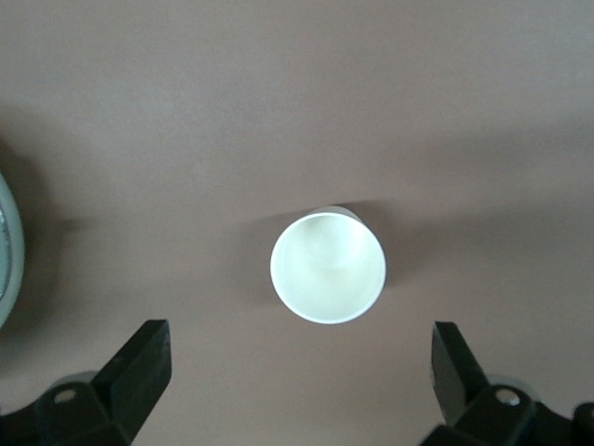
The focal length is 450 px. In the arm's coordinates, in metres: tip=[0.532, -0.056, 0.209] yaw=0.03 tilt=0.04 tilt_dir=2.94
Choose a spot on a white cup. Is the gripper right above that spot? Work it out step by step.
White cup: pixel (329, 263)
Where the gripper would land: (326, 231)
Offset right in the picture ≈ 0.002 m
Offset up in the picture ≈ -0.028 m
Picture right, in the arm's axes = (cos(yaw), sin(yaw)) = (cos(0.03), sin(0.03)) = (1.000, 0.030)
Picture up, in the arm's axes = (-sin(yaw), cos(yaw)) = (-0.030, 1.000)
Move = offset right × picture right + offset up × picture up = 0.002 × (1.000, 0.030) + (-0.028) × (-0.030, 1.000) = (0.003, -0.028) m
New position = tip + move = (0.532, -0.056) + (0.003, -0.028) = (0.535, -0.084) m
Length of the move = √(0.003² + (-0.028)²) = 0.028 m
Lined up (within 0.02 m)? 0.028 ≥ 0.02, so no
